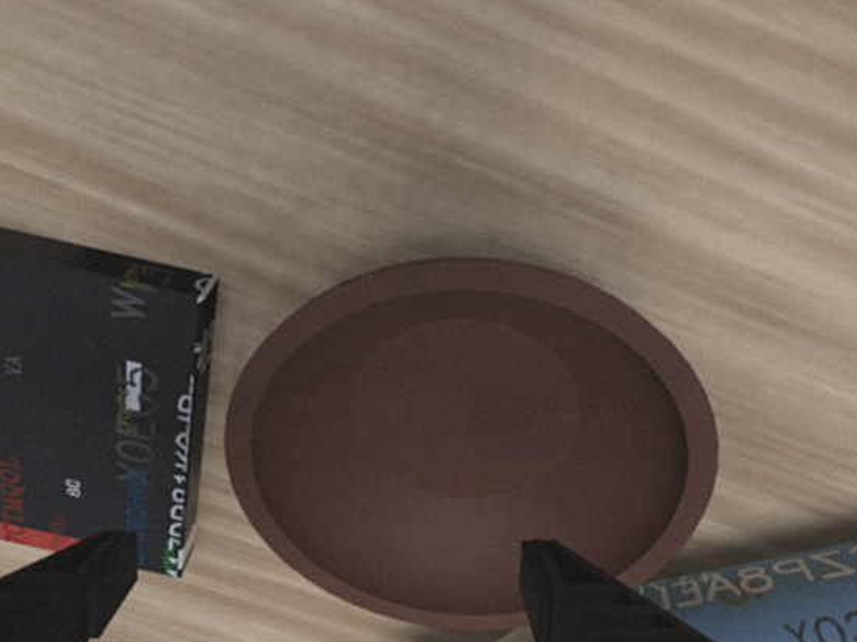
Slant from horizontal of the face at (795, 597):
85°
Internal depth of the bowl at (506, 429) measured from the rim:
1.6 cm
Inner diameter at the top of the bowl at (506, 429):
7.6 cm
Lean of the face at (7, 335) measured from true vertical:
90°
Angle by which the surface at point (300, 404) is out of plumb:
49°
